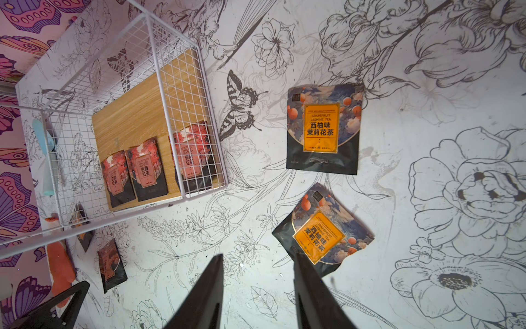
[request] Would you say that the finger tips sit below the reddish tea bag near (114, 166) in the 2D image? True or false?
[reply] True.
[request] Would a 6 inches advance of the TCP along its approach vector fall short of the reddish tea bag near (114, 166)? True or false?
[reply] true
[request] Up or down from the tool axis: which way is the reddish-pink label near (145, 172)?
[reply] To aim directly at the reddish-pink label near (145, 172), the end effector must shift, in its own frame, down.
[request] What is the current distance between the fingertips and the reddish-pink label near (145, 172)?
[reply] From the fingertips, the distance to the reddish-pink label near (145, 172) comes to 29.6 centimeters.
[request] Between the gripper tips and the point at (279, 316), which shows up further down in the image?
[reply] In the image, the point at (279, 316) appears further down.
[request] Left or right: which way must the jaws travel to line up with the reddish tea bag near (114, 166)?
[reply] With respect to the fingers, the reddish tea bag near (114, 166) is located on the left.
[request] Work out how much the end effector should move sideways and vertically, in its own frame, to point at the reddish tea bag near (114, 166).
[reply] The alignment correction needed for the reddish tea bag near (114, 166) in the tool frame is 27.8 centimeters to the left and 7.8 centimeters down.
